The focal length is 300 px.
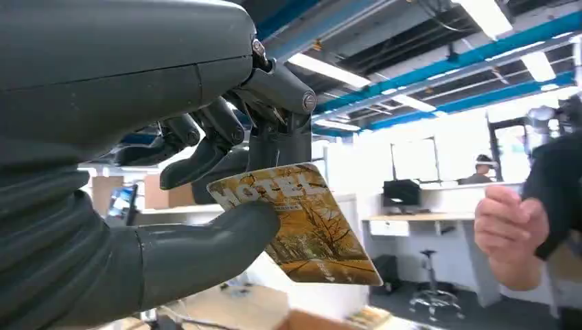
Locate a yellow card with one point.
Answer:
(302, 223)

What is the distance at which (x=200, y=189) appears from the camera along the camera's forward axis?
2.382 ft
